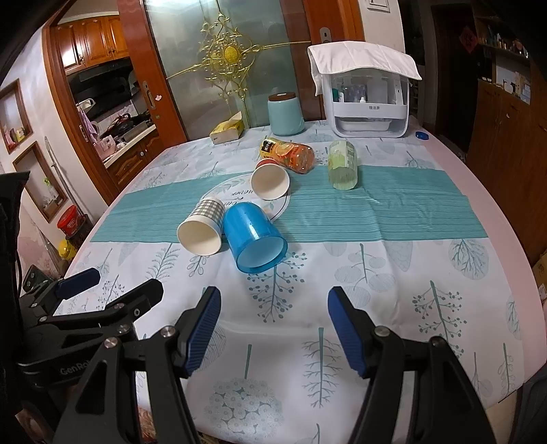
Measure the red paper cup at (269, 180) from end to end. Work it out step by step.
Actual span ≈ 7.1 cm
Edges: (257, 195), (281, 166)
Span in the image = √((281 − 257)² + (195 − 166)²) = 38 px
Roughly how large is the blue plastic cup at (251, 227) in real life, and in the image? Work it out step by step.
Actual span ≈ 10.7 cm
Edges: (242, 202), (267, 269)
Span in the image = √((267 − 242)² + (269 − 202)²) = 72 px
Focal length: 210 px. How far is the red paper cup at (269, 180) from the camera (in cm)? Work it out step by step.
Depth = focal length × actual span / span in the image = 210 × 7.1 / 38 = 39.2 cm
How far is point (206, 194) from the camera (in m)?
0.459
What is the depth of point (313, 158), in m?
0.437
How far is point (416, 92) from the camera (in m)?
1.829
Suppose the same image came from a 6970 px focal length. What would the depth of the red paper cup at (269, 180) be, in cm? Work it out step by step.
Depth = focal length × actual span / span in the image = 6970 × 7.1 / 38 = 1302.3 cm
